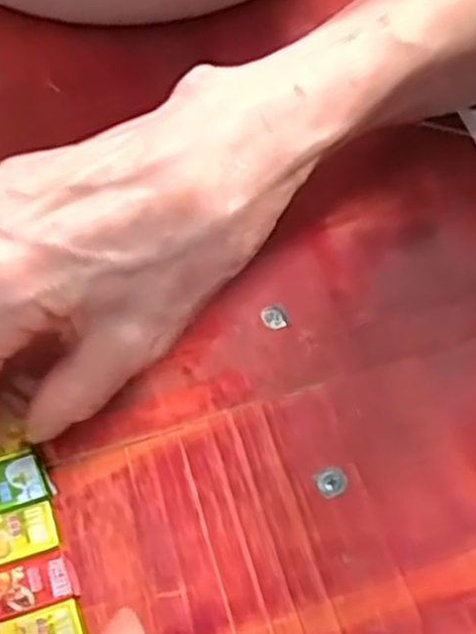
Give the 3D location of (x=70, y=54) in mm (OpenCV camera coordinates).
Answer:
(-77, -118, 359)

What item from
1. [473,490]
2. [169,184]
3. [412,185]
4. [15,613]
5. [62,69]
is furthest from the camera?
[62,69]

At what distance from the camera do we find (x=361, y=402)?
0.269 m

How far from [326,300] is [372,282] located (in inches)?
0.79

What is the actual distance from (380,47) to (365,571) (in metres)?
0.165

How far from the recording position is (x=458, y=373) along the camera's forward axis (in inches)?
10.88

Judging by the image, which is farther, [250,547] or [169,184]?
[250,547]

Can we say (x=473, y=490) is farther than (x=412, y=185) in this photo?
No

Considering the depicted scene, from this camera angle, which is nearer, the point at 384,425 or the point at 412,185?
the point at 384,425

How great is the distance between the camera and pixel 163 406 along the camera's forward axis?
0.880ft

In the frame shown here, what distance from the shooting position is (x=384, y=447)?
0.857ft

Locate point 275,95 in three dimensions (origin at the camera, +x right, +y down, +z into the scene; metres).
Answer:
(0.010, -0.061, 0.219)

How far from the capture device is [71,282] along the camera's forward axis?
197 millimetres

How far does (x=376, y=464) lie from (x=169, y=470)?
0.072 m

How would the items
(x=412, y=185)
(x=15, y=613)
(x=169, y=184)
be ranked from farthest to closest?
(x=412, y=185) > (x=15, y=613) > (x=169, y=184)

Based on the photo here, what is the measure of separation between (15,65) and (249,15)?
4.39 inches

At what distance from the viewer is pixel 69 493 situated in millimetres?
251

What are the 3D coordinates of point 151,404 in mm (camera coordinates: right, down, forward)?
(-31, 32, 268)

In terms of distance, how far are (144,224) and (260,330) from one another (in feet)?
0.324

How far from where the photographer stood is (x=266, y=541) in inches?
9.61

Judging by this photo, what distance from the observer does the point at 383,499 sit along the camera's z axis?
0.252 meters

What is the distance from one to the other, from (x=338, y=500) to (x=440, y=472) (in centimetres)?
3.7

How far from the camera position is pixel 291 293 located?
0.972 feet
